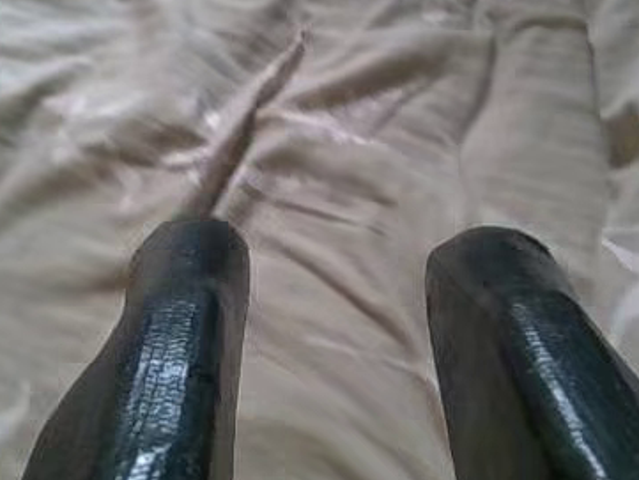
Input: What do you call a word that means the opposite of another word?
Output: An antonym
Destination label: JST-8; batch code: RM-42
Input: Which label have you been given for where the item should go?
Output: JST-8
Input: What's the camera's distance to the wrinkled beige sheet @ x=75, y=116? Tell me briefly.
Output: I'd estimate 449 mm.
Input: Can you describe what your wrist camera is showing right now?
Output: I see a wrinkled beige cloth filling the view, with folds and creases running across it. My two dark, shiny gripper fingers reach in from the bottom edge, with a gap between them. I don't see any separate object lying on the cloth.
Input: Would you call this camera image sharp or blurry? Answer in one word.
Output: Blurry
Input: Is the spot at pixel x=606, y=243 further back in the scene than the spot at pixel x=220, y=85? Answer yes or no.
Output: No.
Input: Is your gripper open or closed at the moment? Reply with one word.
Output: Open
